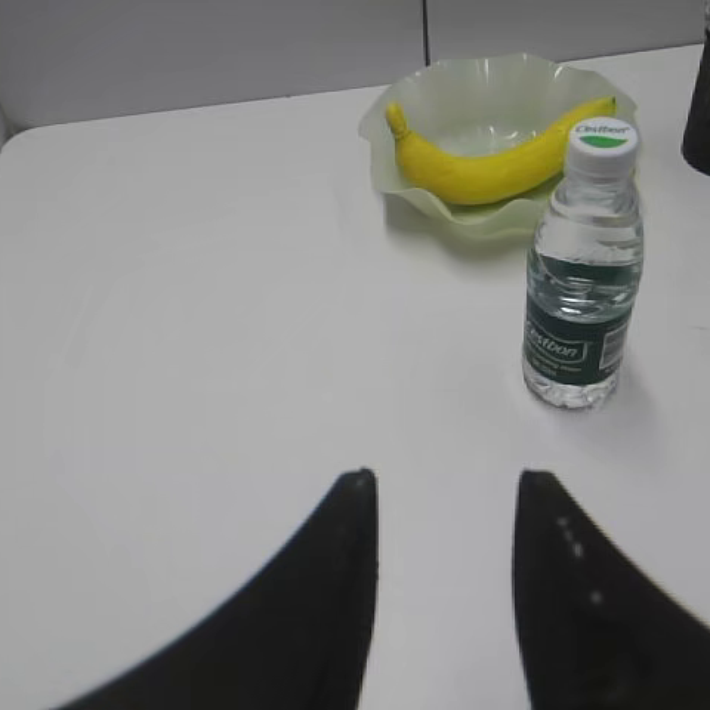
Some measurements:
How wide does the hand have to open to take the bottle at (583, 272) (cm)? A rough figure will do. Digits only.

6

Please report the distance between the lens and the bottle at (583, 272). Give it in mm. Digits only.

357

